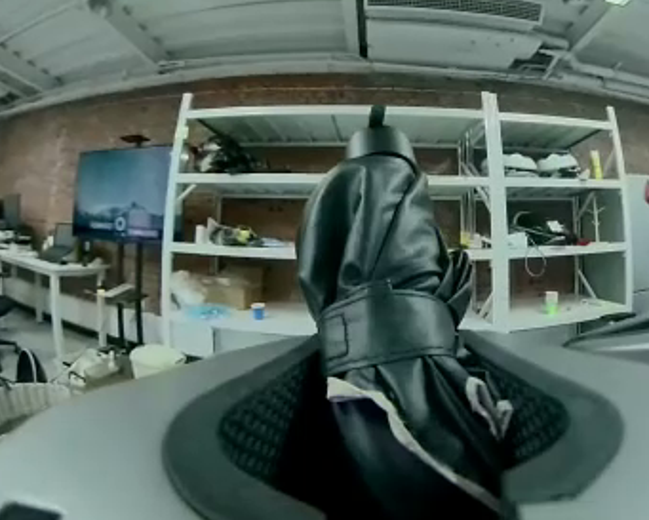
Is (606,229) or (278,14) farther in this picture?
(278,14)

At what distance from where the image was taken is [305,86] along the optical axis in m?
2.168

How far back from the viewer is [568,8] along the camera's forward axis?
44.65 inches

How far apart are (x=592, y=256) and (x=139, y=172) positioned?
353.0 cm

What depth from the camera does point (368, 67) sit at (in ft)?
6.431

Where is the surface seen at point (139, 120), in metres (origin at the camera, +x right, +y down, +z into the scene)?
(-1.849, -1.229, 2.441)

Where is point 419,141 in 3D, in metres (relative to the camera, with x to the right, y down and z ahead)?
(0.713, -0.894, 1.980)

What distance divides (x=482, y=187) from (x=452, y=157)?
0.603 meters

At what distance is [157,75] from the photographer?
2252mm

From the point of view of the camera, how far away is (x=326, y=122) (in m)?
1.722

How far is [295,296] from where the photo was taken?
227.7 cm

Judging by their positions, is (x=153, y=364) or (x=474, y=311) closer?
(x=153, y=364)

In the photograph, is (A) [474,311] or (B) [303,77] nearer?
(A) [474,311]

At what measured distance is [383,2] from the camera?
4.366ft

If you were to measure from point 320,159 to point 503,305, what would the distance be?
166.1 centimetres

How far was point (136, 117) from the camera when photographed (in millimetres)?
2449

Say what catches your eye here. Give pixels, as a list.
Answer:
- umbrella (393, 340)

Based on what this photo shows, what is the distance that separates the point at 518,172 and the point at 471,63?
1126mm
